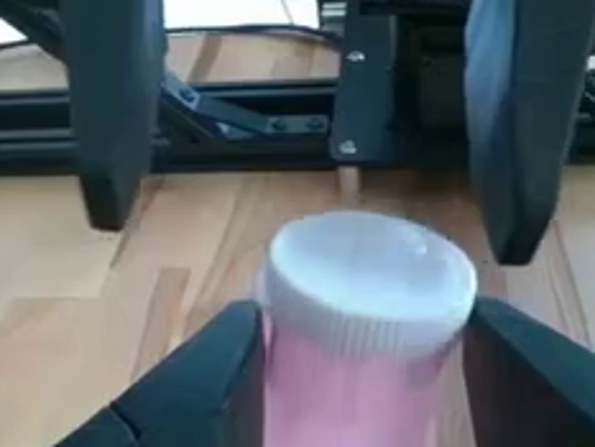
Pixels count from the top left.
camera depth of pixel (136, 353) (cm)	38.4
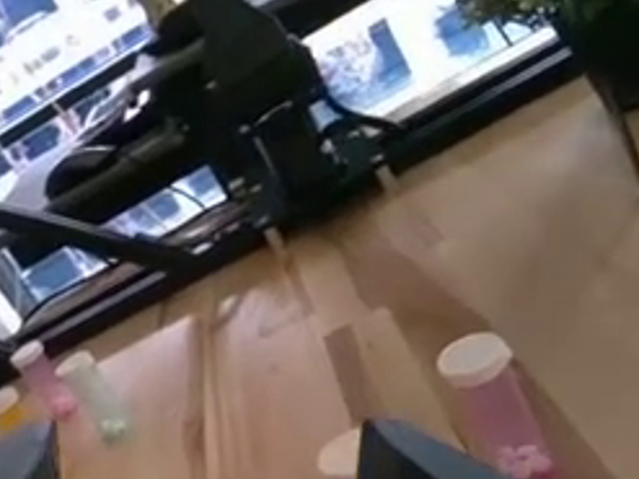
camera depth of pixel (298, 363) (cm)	54.3
